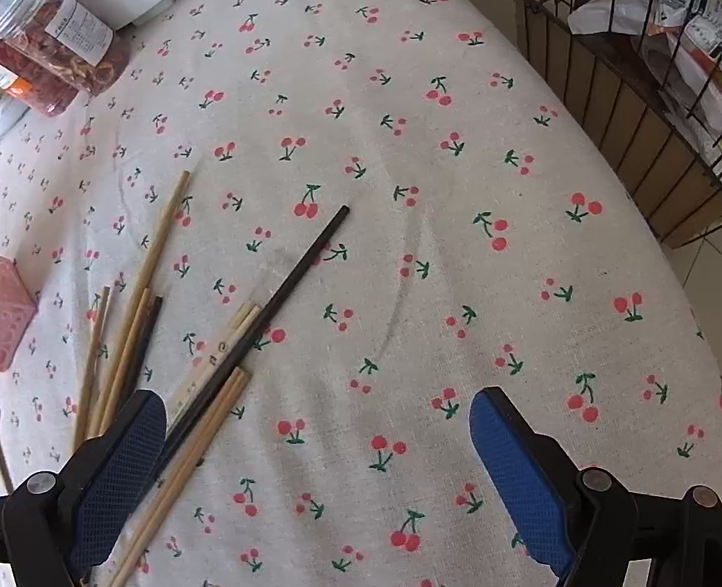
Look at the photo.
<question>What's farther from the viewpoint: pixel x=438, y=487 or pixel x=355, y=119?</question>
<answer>pixel x=355, y=119</answer>
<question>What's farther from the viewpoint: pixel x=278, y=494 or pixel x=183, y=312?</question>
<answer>pixel x=183, y=312</answer>
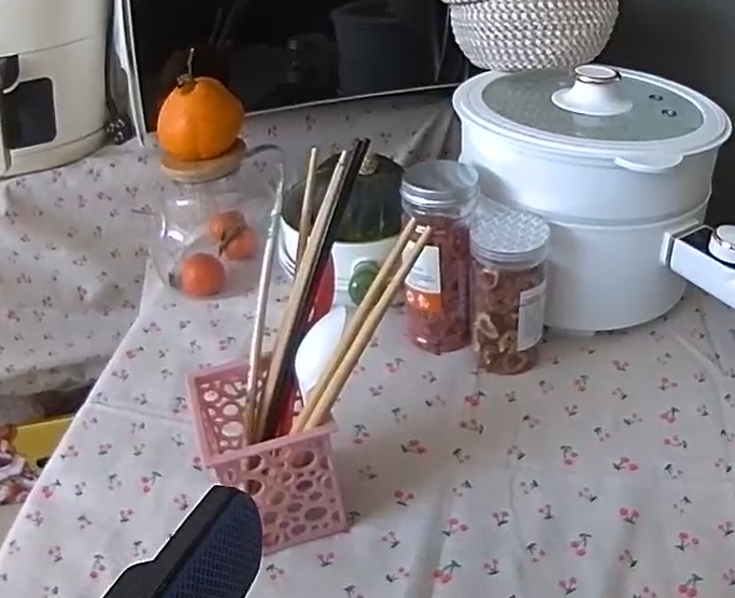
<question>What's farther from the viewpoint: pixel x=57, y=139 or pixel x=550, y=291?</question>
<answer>pixel x=57, y=139</answer>
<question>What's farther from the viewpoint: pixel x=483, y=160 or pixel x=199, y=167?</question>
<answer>pixel x=199, y=167</answer>
